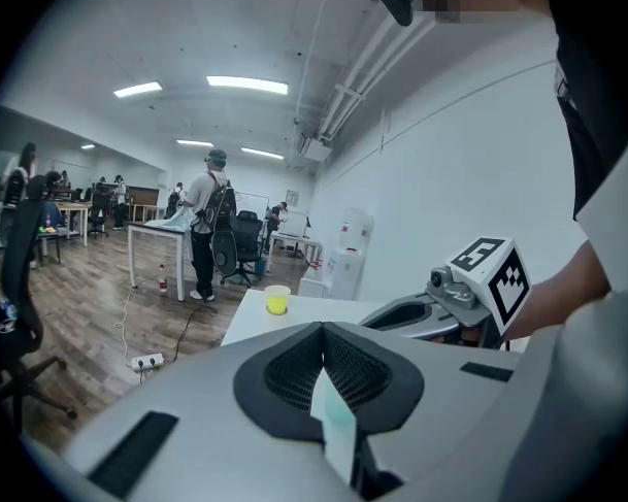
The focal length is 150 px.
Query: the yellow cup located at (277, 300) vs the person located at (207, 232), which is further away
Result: person
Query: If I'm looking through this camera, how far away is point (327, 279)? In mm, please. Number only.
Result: 1692
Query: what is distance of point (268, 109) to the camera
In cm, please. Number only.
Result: 269.4
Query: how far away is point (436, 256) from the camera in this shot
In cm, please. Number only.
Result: 80.9
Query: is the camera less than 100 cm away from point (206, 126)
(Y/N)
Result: N
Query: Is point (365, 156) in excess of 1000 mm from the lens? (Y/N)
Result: Y
